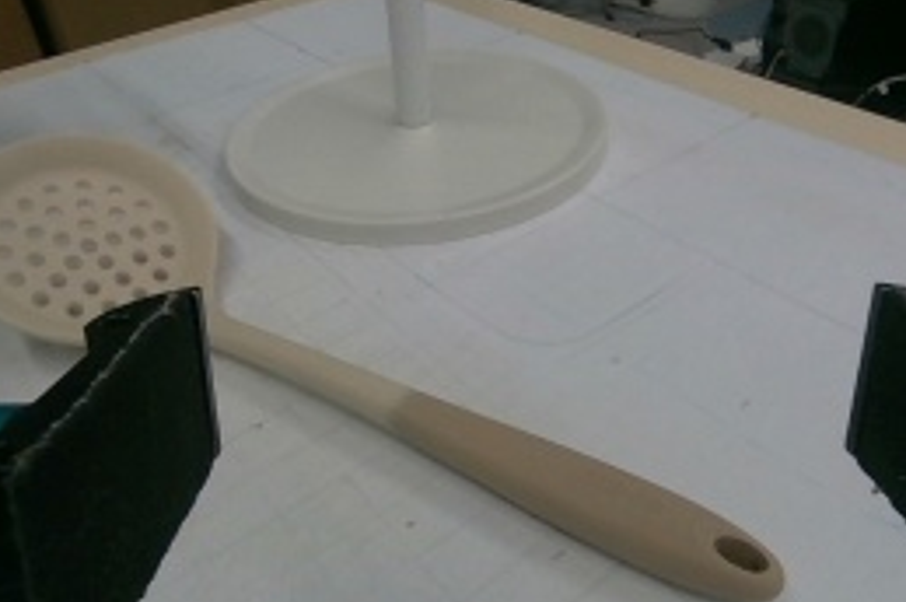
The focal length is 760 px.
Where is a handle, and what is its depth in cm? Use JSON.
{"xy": [596, 502], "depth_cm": 21.1}
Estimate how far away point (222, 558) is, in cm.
22.1
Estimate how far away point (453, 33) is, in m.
0.563
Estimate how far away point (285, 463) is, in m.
0.248
